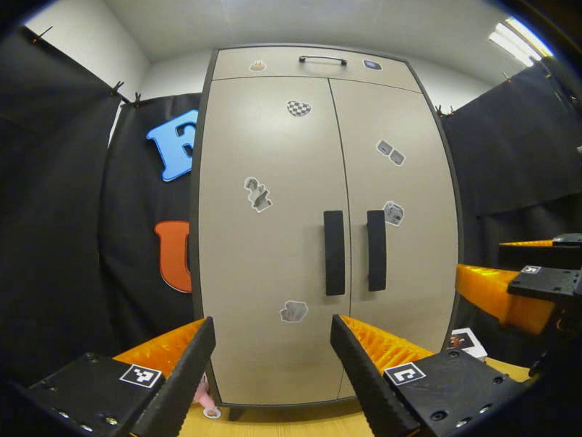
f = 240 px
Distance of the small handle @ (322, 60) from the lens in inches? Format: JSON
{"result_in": 16.2}
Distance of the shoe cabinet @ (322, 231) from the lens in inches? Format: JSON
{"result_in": 14.1}
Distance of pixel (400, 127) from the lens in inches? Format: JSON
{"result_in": 15.7}
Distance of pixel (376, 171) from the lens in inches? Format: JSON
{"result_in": 14.9}
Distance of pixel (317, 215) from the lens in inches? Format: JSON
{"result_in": 14.1}
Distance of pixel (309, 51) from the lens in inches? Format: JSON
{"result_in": 16.3}
